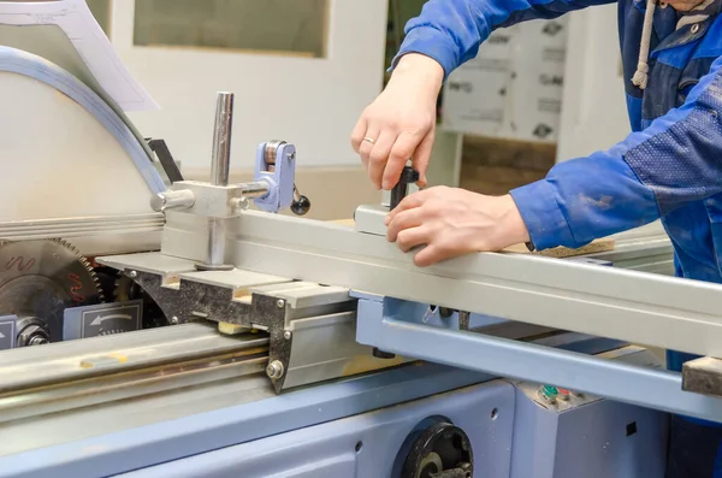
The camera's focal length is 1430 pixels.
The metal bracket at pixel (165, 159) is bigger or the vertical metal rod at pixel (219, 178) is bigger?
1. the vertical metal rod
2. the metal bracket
1. the vertical metal rod
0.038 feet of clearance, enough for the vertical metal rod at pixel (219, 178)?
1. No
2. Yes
1. No
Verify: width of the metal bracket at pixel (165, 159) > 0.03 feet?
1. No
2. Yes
2. Yes
